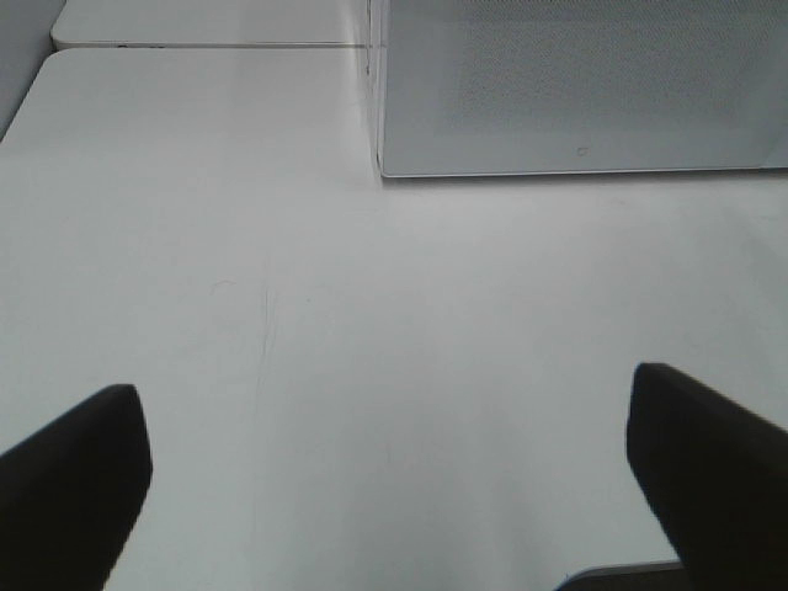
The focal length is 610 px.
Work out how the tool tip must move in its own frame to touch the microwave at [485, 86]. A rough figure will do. Shift 0.08m right, 0.04m up and 0.38m forward.
